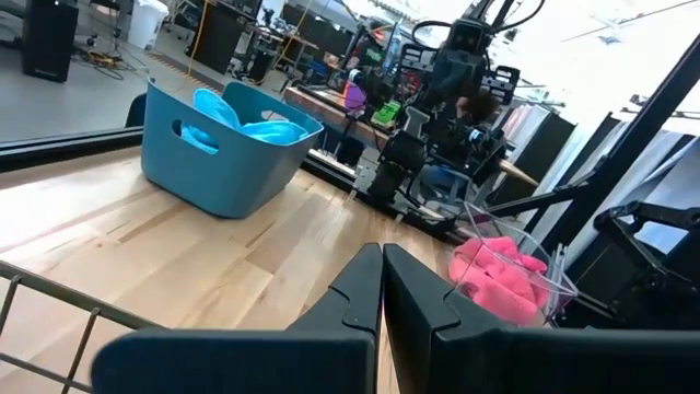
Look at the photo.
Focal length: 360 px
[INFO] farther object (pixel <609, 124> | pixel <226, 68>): Pixel <226, 68>.
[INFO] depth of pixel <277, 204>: 0.56 metres.
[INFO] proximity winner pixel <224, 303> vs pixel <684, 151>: Pixel <224, 303>.
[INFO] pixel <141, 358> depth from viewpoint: 0.03 metres.
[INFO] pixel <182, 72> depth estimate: 4.53 metres.
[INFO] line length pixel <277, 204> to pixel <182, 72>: 4.78 metres.
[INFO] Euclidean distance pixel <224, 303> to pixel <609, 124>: 4.44 metres.
